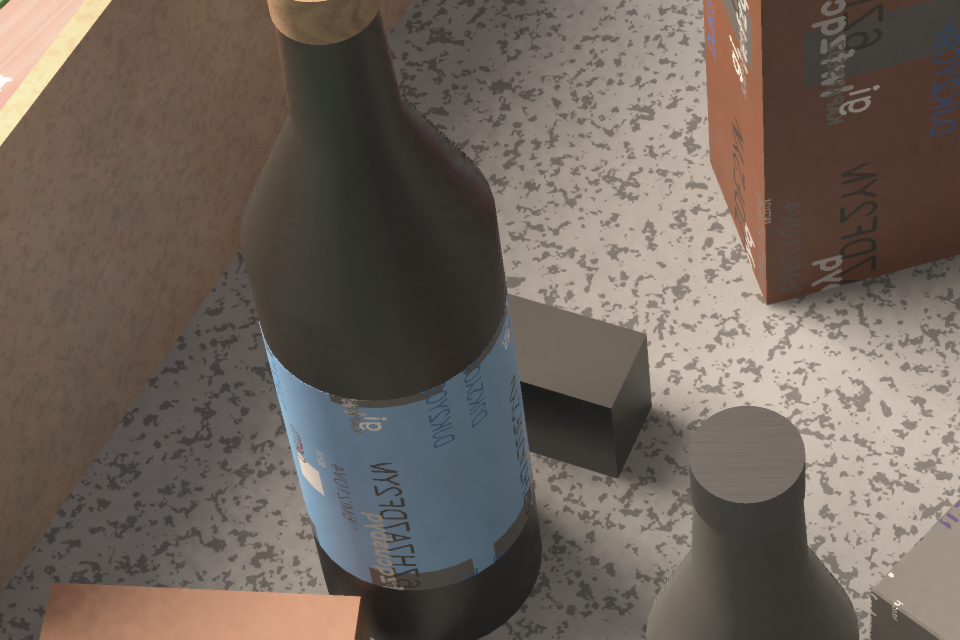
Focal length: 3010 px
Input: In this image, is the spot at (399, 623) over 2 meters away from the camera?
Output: No.
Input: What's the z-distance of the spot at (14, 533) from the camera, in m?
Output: 1.037 meters.
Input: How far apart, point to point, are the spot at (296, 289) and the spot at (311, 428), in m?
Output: 0.070 meters.
